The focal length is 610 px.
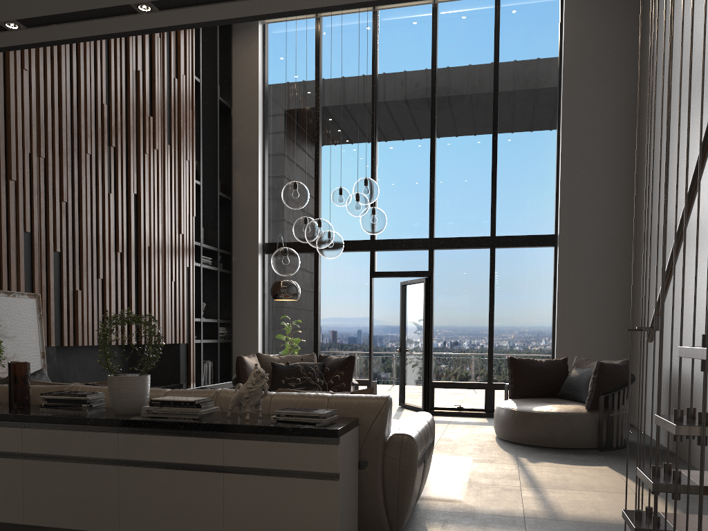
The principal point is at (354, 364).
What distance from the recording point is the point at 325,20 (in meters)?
8.95

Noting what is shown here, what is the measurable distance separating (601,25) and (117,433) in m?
8.01

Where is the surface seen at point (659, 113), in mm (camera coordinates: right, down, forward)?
(3418, -2804, 6761)

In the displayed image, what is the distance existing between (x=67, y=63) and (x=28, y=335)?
250cm

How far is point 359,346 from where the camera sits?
29.7ft

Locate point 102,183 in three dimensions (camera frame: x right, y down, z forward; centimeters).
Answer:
(-247, -178, 596)

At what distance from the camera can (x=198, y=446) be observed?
294 cm

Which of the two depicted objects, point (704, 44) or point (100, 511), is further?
point (100, 511)

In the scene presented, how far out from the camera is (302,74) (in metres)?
9.07

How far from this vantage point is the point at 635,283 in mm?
7819

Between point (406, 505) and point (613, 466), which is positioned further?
point (613, 466)

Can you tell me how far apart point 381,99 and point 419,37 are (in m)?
0.99

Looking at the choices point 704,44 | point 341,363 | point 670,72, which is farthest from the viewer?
point 341,363

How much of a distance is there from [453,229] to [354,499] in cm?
630

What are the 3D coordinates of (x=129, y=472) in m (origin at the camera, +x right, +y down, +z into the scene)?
(-1.13, 0.54, 3.04)

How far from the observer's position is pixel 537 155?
833cm

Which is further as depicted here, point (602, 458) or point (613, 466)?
point (602, 458)

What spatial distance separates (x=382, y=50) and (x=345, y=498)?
785 centimetres

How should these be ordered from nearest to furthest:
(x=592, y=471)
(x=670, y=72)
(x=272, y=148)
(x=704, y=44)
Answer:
(x=704, y=44) < (x=670, y=72) < (x=592, y=471) < (x=272, y=148)

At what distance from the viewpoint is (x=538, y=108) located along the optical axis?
8.30 meters

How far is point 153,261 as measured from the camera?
6793 mm

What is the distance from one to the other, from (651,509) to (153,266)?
233 inches

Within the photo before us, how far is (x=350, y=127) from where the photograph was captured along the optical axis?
352 inches
